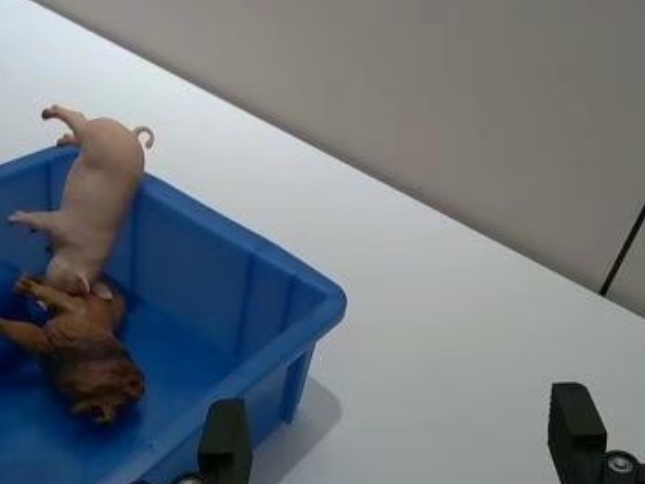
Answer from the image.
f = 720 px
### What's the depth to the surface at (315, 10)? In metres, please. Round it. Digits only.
0.55

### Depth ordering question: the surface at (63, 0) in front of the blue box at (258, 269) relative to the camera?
No.

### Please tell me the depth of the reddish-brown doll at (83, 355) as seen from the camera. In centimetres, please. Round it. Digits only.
32

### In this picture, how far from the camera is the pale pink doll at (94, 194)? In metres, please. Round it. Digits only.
0.35

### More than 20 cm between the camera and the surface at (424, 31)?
Yes.

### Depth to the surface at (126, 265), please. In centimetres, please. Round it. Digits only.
40

